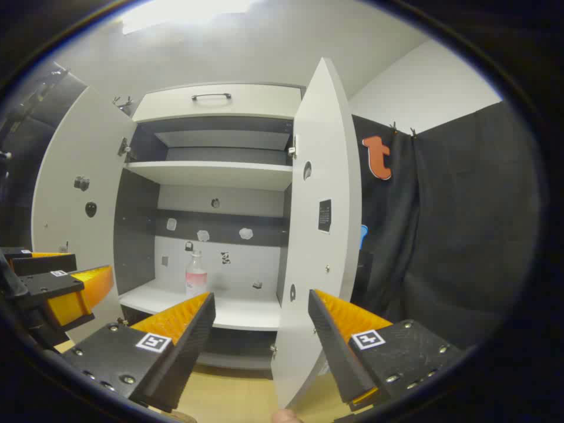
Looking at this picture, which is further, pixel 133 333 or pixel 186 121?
pixel 186 121

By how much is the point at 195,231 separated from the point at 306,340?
59.8cm

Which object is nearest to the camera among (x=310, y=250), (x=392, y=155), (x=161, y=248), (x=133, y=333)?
(x=133, y=333)

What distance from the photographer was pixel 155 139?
1.687 ft

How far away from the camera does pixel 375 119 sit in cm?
127.5

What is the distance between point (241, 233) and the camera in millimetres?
707

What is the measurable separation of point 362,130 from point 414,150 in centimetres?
39.1

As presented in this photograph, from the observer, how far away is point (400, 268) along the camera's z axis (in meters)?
0.829

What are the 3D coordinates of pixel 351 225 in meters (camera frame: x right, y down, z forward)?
(0.068, 0.016, 0.176)

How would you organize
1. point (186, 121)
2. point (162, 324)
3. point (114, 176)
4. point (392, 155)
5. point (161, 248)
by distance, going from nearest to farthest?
point (162, 324) < point (114, 176) < point (186, 121) < point (161, 248) < point (392, 155)

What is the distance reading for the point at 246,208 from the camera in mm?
715

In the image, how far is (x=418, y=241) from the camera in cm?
82.1

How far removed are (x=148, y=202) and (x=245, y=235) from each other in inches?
15.66

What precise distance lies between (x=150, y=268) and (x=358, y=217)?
0.750m

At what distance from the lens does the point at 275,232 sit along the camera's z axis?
2.384 ft

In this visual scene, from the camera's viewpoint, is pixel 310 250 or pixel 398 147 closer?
pixel 310 250

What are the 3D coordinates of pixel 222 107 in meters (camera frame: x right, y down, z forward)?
(-0.154, -0.329, 0.426)

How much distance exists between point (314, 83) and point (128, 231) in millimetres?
651

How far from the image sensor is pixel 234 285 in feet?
2.249

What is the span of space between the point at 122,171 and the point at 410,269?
1.319 metres

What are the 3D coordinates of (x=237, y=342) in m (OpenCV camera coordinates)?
(-0.145, 0.536, 0.512)

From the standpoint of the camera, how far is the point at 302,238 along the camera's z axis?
0.330m

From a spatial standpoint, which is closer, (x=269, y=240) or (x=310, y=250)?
(x=310, y=250)
